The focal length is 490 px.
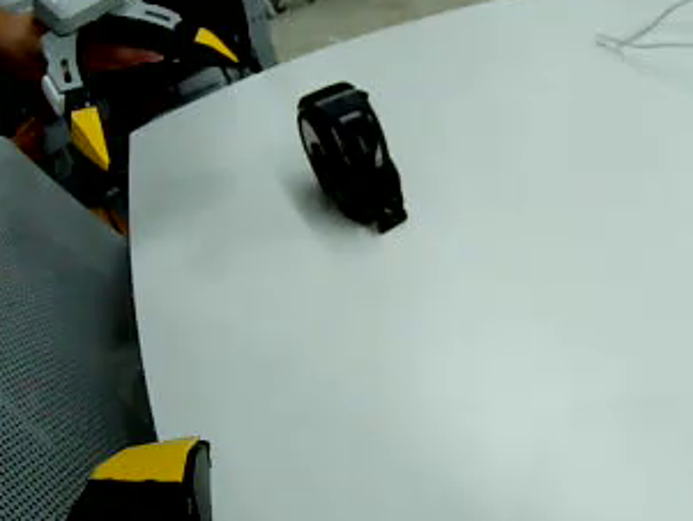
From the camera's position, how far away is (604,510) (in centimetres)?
16.8

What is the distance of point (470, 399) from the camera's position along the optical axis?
226mm

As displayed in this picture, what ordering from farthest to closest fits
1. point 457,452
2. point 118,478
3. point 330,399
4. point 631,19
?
point 631,19, point 330,399, point 457,452, point 118,478

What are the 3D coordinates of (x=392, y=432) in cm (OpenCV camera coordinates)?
(1.9, 8.2, 22.4)

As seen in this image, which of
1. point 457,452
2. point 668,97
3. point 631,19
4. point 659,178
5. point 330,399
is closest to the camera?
point 457,452

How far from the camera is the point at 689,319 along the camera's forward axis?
8.57 inches

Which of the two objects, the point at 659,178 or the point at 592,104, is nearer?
the point at 659,178

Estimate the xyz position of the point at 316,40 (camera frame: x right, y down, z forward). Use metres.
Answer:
(-0.226, -1.294, 2.717)

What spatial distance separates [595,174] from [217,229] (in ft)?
0.969

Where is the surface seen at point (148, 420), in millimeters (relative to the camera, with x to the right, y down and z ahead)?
(-144, 113, 314)

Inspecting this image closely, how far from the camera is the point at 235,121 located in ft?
1.789

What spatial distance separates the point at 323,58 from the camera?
1.958 feet

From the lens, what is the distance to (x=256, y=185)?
417 millimetres

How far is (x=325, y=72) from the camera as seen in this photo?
562 mm

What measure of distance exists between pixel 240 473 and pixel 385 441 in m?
0.075

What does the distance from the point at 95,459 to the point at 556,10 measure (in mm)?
743

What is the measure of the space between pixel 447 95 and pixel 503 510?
0.380m

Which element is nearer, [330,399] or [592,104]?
[330,399]

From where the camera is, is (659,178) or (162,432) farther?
(659,178)

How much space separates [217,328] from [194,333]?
17mm

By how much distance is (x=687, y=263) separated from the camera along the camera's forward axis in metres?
0.243

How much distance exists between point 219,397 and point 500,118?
31.8cm

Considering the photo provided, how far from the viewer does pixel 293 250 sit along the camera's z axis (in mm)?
336
